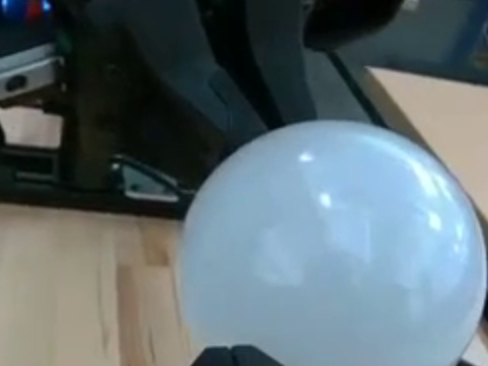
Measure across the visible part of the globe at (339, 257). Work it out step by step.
Actual span ≈ 5.7 cm
Opposite edges: (198, 191), (476, 322)
Span in the image = √((476 - 198)² + (322 - 191)²) = 307 px
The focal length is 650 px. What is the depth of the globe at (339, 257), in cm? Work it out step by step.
Depth = focal length · actual span / span in the image = 650 · 5.7 / 307 = 12.1 cm
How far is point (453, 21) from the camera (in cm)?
348.0
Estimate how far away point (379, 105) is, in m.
0.954
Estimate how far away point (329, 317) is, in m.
0.112
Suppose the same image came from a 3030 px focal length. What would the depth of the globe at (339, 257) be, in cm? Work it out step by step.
Depth = focal length · actual span / span in the image = 3030 · 5.7 / 307 = 56.3 cm
